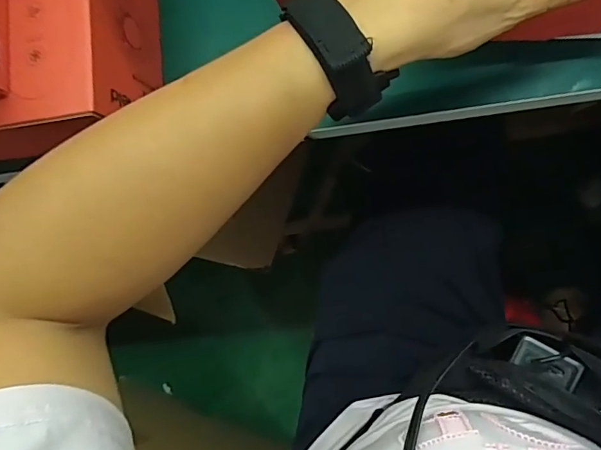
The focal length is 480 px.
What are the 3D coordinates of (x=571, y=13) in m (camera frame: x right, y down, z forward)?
(0.189, -0.148, 0.306)

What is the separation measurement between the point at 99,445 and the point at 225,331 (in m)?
0.983

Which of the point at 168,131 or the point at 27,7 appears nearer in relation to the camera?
the point at 168,131

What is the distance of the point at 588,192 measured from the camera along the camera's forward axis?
0.963m

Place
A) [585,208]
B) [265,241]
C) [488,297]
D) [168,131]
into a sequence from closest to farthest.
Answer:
1. [168,131]
2. [488,297]
3. [265,241]
4. [585,208]

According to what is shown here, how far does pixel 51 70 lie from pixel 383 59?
22.4 cm

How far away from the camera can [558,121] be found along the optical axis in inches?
37.61

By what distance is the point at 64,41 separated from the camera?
0.337 m

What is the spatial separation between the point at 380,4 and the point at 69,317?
20.2 centimetres

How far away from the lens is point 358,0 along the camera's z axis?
0.738ft

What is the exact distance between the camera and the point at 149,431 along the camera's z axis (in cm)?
106.3

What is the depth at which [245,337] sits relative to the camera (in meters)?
1.165

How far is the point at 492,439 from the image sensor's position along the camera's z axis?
0.210m

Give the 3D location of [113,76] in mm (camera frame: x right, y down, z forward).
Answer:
(-119, -99, 345)

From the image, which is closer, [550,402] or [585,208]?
[550,402]

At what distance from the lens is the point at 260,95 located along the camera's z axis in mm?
230

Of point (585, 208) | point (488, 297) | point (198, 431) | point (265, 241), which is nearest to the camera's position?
point (488, 297)

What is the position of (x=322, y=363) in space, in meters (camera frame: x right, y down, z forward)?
(0.028, 0.145, 0.512)

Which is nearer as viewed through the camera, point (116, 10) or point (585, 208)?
point (116, 10)

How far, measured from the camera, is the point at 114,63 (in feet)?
1.140

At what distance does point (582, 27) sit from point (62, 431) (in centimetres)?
37.0

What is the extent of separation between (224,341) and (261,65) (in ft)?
3.275

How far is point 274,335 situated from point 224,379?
0.143 meters
